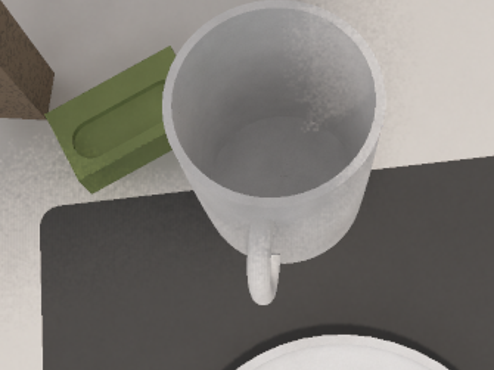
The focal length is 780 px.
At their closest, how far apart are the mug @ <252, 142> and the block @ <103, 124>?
approximately 0.9 cm
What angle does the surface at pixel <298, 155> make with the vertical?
approximately 90°
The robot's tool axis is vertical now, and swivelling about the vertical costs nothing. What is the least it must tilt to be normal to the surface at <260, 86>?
approximately 89°
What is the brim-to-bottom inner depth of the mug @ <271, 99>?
approximately 11.8 cm
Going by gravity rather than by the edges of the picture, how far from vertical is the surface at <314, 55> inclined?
approximately 0°
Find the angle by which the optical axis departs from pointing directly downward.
approximately 18°
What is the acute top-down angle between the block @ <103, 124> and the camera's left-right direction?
approximately 29°
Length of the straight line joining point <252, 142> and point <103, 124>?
approximately 8.4 cm
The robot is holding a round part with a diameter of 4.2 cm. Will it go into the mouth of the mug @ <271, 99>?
yes
